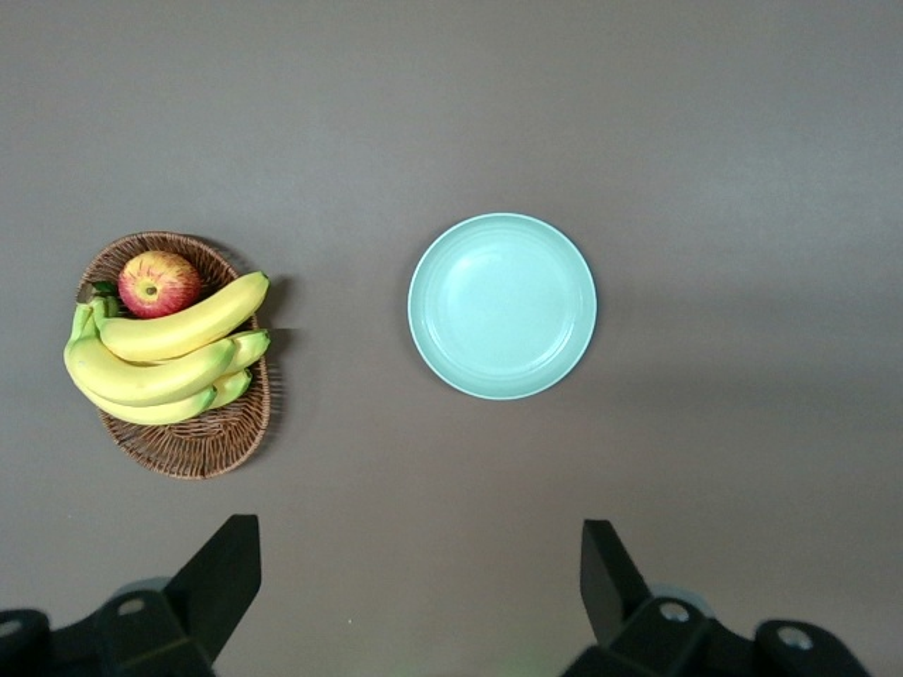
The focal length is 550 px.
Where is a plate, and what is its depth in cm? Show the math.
Location: (501, 308)
Opposite edges: (408, 306), (597, 306)
Size in the image = 597 - 408 = 189 px
Physical size ≈ 19.9 cm
Depth = focal length × physical size / size in the image = 550 × 19.9 / 189 = 57.9 cm
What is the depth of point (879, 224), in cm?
56.8
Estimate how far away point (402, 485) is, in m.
0.65
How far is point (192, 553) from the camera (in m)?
0.68
